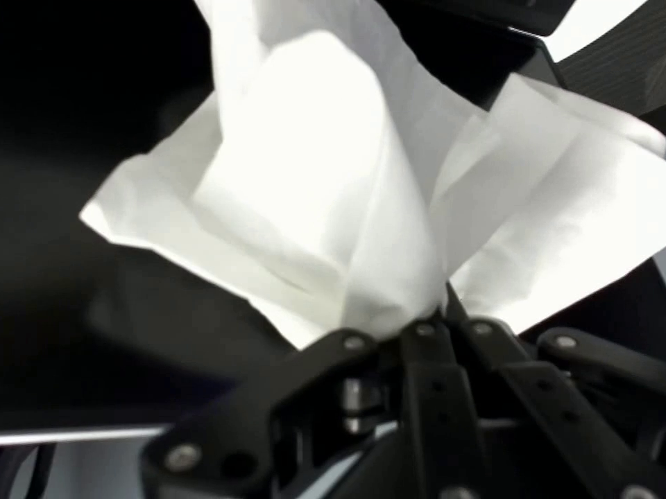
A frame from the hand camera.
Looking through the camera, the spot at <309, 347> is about 12cm away.
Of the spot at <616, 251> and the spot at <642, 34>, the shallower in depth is the spot at <616, 251>.
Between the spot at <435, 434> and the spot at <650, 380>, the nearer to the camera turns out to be the spot at <435, 434>.
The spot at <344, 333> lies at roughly 12cm from the camera.
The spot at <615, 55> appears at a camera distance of 134cm.
